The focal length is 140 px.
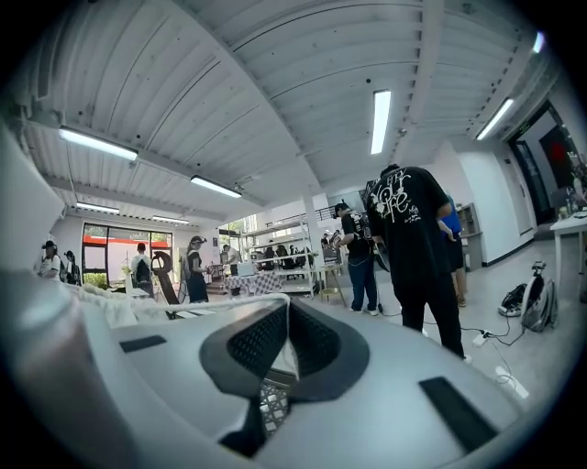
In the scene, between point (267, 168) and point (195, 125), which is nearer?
point (195, 125)

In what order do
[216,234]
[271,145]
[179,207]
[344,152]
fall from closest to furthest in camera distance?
[271,145] → [344,152] → [179,207] → [216,234]

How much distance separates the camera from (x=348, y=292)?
111.98 inches

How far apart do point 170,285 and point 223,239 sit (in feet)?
14.263

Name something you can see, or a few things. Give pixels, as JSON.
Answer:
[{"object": "bag", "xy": [543, 308]}]

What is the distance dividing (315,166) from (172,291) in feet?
10.490

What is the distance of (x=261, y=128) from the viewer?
176.3 cm

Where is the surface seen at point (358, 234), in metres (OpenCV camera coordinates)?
(0.857, 0.039, 1.665)

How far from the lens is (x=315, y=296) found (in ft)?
9.907

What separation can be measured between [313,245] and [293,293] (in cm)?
137.4

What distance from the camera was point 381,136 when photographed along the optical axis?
160.2cm

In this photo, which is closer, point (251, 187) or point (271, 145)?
point (271, 145)

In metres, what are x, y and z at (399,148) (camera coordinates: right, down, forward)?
(2.330, -1.770, 2.263)

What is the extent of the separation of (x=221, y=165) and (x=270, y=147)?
100.4 centimetres

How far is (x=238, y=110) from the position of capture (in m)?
1.390

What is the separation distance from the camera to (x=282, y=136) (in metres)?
1.986

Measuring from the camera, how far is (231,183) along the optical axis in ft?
10.051

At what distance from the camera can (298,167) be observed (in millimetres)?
2870
